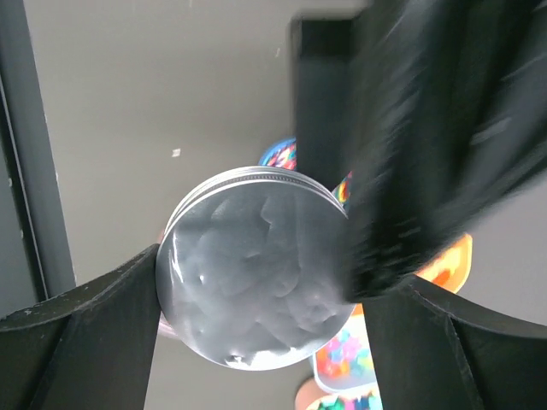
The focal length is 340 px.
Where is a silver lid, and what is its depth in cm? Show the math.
Pixel: (248, 266)
Edges: (244, 168), (261, 369)
Apparent size = sqrt((261 - 244)**2 + (369 - 168)**2) = 202 px
Physical size ~ 8.4 cm
Distance from the camera = focal length * physical size / apparent size = 340 * 8.4 / 202 = 14.1 cm
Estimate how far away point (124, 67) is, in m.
0.315
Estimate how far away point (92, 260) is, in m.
0.356
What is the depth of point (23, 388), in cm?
6.1
